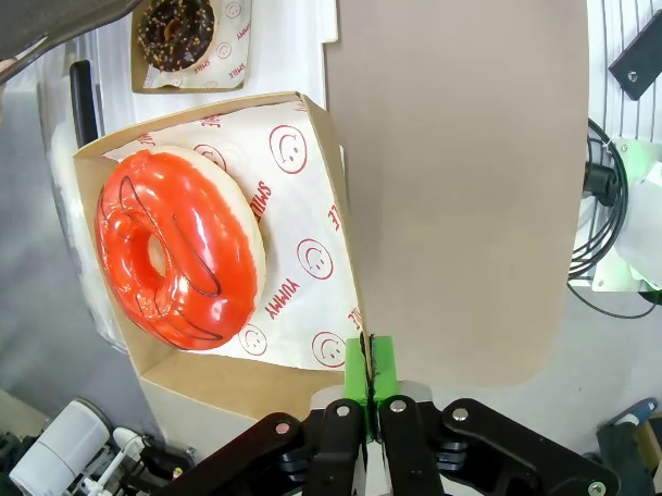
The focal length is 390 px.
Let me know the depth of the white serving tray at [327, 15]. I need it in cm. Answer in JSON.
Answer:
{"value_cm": 31.6}
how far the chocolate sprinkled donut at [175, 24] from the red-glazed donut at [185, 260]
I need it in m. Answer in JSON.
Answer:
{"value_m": 0.326}
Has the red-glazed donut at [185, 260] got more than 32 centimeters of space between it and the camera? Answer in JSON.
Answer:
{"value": false}
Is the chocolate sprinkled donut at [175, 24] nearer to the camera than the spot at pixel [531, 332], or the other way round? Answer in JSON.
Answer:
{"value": "chocolate sprinkled donut at [175, 24]"}
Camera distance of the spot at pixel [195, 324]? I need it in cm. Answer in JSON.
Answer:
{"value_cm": 14.8}
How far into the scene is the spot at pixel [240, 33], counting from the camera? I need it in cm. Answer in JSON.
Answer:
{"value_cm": 34.8}
